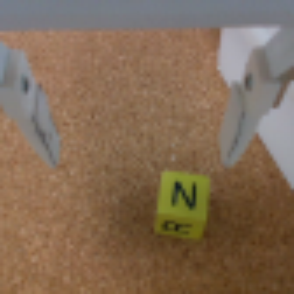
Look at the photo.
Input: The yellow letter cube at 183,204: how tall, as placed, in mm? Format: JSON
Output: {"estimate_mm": 33}
